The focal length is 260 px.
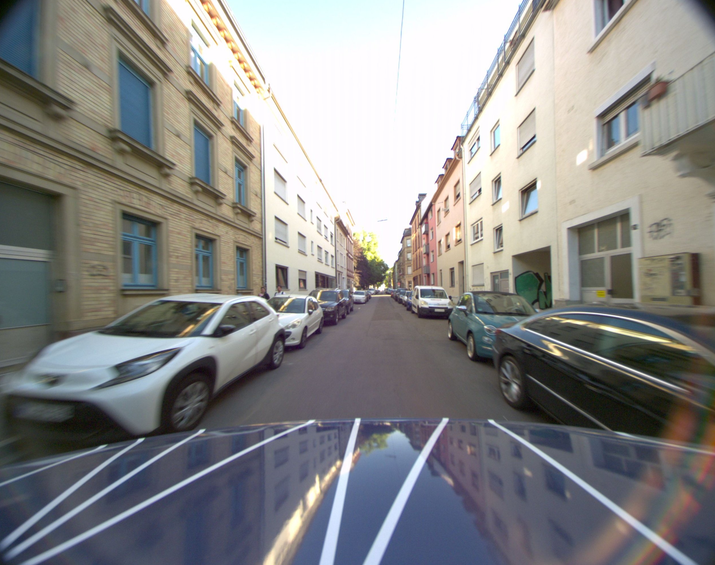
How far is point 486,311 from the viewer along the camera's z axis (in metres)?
7.49

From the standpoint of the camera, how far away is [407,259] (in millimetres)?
66373

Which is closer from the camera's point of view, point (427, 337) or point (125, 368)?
point (125, 368)

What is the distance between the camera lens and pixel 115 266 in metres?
5.74

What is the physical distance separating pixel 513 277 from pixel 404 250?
200ft

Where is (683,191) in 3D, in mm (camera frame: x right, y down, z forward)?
(6552, -1826, 5222)

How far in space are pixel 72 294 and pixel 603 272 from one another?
13123 mm

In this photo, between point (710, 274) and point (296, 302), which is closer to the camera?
point (710, 274)

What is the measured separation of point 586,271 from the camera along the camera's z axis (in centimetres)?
829

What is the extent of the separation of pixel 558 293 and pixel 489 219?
685 centimetres

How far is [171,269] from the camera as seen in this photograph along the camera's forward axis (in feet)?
23.9

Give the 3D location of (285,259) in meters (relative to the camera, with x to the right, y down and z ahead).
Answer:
(-4.38, -1.39, 15.83)

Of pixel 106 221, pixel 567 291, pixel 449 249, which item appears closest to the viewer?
pixel 106 221

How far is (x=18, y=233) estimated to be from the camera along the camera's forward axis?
4.55m

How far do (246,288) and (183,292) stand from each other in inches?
153

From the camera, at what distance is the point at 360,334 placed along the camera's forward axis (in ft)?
31.7

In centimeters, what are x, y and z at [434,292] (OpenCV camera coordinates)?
(457, 58, 1533)

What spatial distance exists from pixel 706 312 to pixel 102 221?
1217 centimetres

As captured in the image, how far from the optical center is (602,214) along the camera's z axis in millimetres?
7107

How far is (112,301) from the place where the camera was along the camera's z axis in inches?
222

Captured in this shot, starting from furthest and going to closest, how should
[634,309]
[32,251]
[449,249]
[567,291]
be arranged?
[449,249]
[567,291]
[634,309]
[32,251]

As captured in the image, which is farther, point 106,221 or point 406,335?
point 406,335

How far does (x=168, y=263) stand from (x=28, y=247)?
8.63 feet
